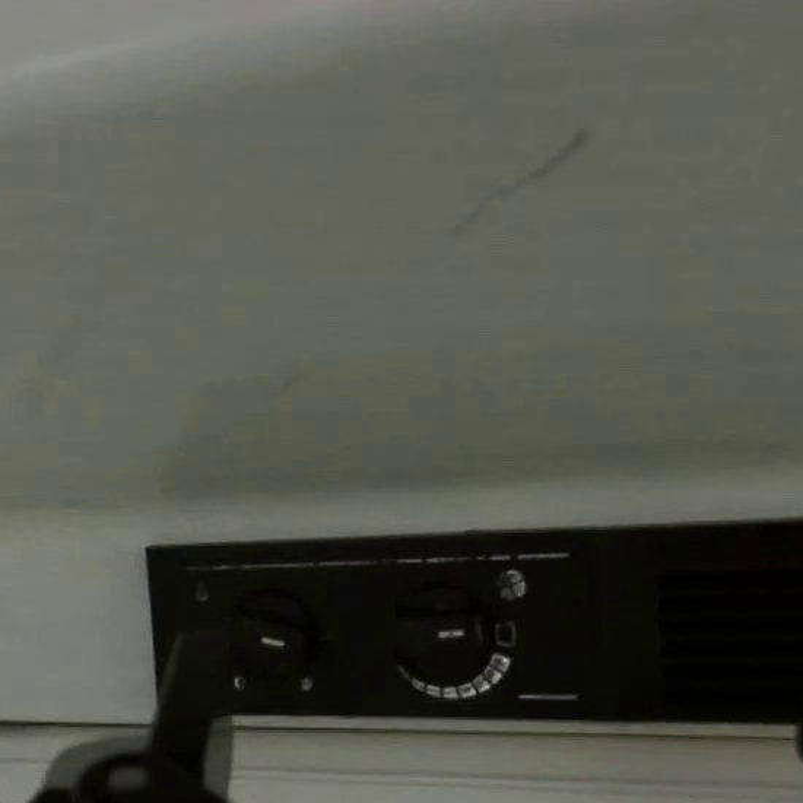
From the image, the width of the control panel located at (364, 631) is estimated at 4.9 cm.
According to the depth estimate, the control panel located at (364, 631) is 29.8 cm from the camera.
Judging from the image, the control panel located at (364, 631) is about 12.9 cm long.
